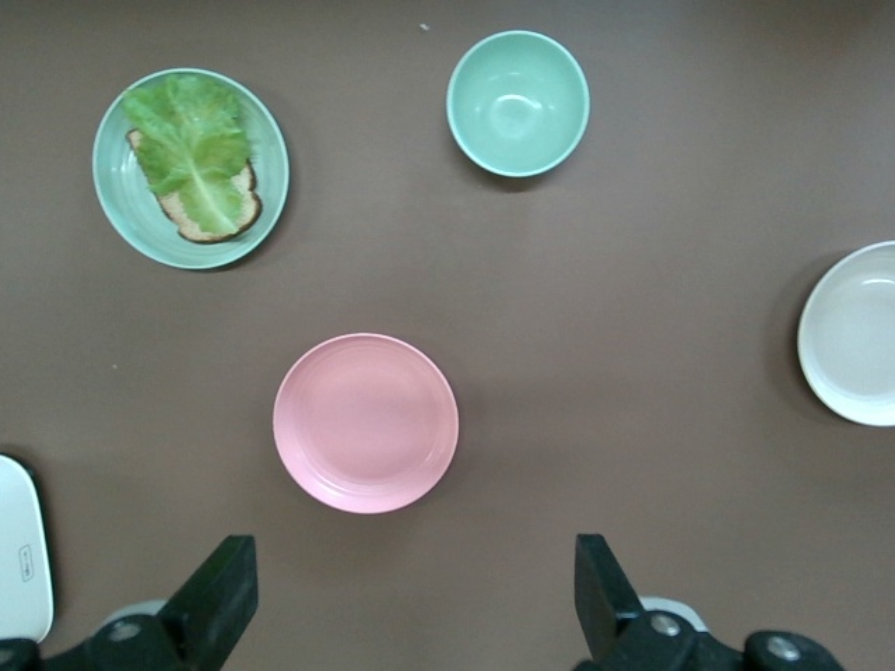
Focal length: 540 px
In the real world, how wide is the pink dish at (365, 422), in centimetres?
19.9
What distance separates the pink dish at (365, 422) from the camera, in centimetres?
60.3
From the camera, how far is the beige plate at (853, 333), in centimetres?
57.4
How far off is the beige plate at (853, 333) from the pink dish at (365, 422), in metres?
0.536
